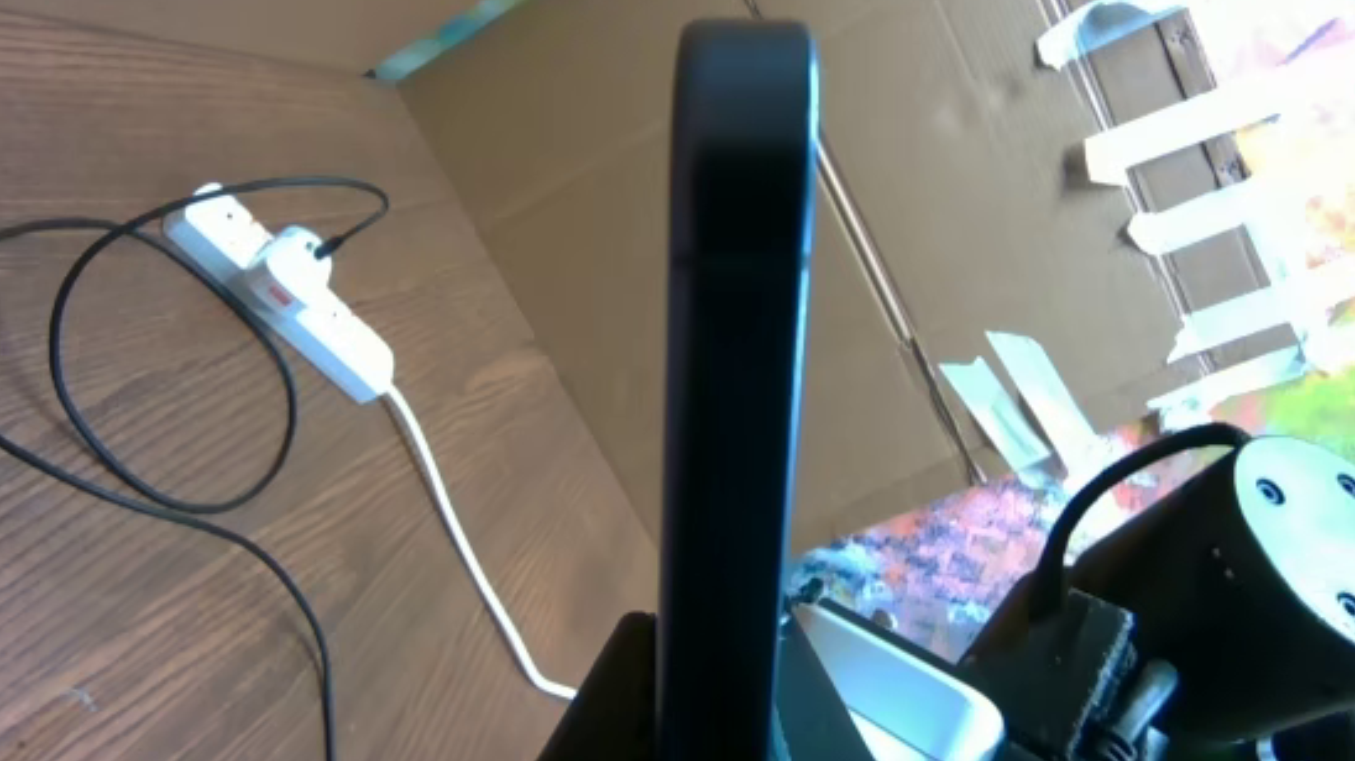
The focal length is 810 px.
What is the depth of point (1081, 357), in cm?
99.9
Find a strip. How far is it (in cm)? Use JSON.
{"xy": [972, 379], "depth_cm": 102.5}
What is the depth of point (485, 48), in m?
1.004
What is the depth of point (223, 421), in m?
0.535
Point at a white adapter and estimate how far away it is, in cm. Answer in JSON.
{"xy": [268, 268], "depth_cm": 57.6}
